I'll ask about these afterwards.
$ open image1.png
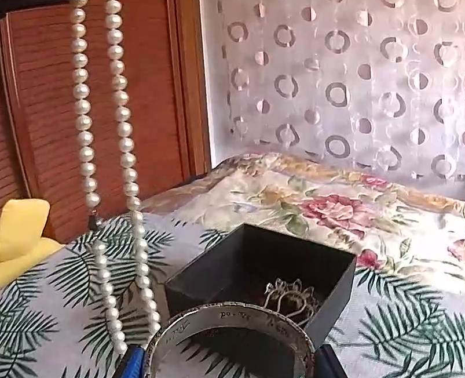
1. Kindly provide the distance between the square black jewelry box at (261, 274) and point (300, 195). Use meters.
0.95 m.
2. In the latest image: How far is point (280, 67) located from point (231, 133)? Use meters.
0.59 m.
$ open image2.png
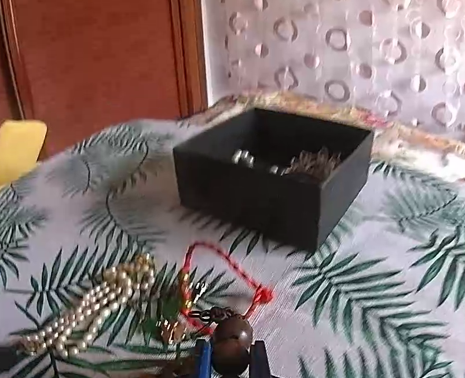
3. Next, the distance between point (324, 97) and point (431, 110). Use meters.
0.66 m.
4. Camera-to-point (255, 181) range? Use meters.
0.25 m.
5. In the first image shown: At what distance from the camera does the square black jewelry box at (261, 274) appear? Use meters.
0.37 m.
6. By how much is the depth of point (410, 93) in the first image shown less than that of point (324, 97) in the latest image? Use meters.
0.34 m.
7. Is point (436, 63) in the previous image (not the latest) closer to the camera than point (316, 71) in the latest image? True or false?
True.
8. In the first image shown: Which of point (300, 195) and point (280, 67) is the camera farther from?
Point (280, 67).
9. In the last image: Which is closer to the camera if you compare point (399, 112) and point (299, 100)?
Point (299, 100).
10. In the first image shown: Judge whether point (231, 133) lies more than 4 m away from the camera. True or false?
False.
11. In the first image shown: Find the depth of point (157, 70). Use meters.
1.30 m.
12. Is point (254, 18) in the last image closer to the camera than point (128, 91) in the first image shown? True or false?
False.
